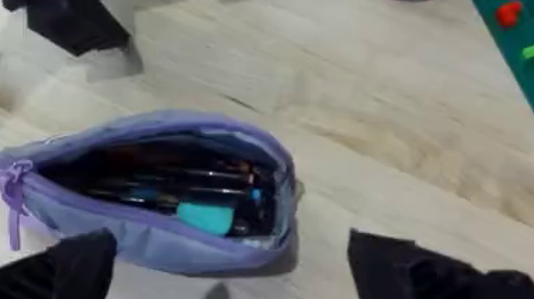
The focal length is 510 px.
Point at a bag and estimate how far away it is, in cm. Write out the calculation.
Pixel: (162, 244)
Edge pixels: (0, 192), (294, 192)
Span in the image = 294 - 0 = 294 px
True span ~ 19.0 cm
Depth = focal length * true span / span in the image = 510 * 19.0 / 294 = 33.0 cm
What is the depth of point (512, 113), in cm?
39.8
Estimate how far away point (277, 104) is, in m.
0.42
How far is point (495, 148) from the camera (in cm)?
39.3
